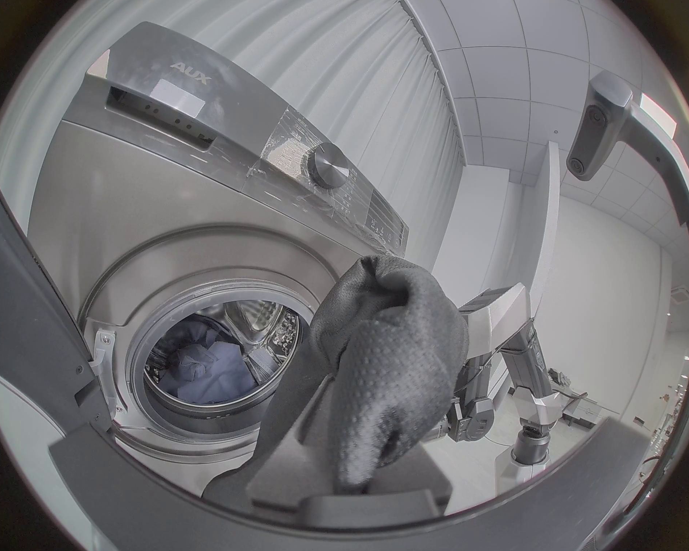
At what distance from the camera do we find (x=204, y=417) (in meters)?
0.258

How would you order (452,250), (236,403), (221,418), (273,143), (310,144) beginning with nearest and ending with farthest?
(273,143) → (310,144) → (221,418) → (236,403) → (452,250)

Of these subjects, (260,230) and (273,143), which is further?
(260,230)

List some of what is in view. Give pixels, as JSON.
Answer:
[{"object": "cloth", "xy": [390, 360]}]

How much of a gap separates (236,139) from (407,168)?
1.435 meters

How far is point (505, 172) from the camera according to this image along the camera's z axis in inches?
81.30

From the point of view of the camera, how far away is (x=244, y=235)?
0.639 ft

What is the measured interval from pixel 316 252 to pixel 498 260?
2742 millimetres

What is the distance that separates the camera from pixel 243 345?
0.544 meters

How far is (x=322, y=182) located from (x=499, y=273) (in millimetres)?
2751

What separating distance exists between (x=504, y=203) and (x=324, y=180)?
120.93 inches

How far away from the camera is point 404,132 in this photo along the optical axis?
109.5 cm

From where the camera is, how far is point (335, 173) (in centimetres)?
21.7

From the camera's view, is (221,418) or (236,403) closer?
(221,418)

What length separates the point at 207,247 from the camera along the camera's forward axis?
171mm

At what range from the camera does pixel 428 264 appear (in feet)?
7.507

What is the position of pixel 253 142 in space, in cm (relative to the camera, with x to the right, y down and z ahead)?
(-8.8, -12.9, 14.8)

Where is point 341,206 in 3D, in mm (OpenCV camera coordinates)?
(-4, -97, 255)
